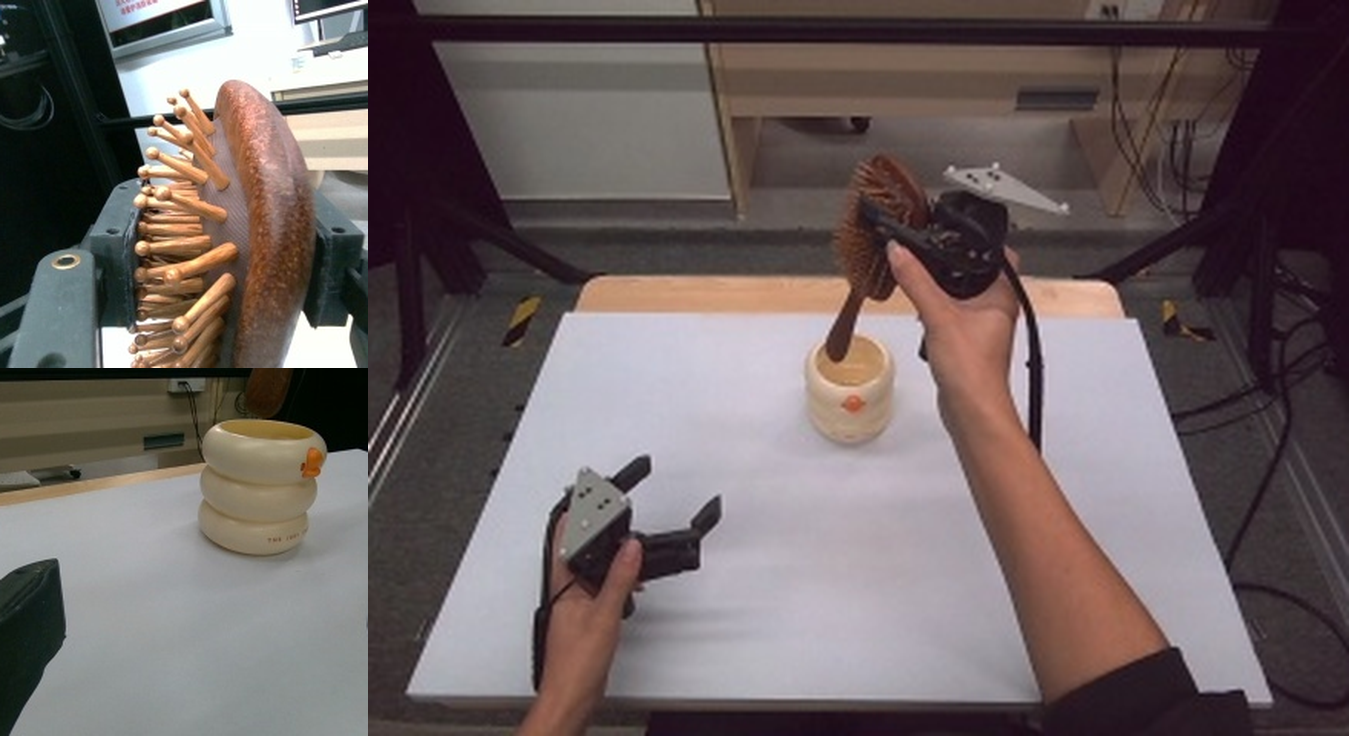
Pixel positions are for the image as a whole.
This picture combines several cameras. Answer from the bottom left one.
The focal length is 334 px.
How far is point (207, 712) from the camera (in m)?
0.168
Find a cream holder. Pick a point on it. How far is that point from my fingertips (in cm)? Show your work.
Where the fingertips would meet: at (208, 574), depth: about 11.4 cm
Cream holder: at (260, 483), depth: about 25.7 cm
Ahead = object depth - fingertip depth = 25.7 - 11.4 = 14.3 cm
Right of the fingertips: about 5.2 cm
Down from the fingertips: about -6.0 cm
Straight-line distance = sqrt(ahead^2 + right^2 + down^2) = sqrt(14.3^2 + 5.2^2 + (-6.0)^2) = 16.4 cm
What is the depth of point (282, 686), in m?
0.182
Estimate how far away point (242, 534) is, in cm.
27.9
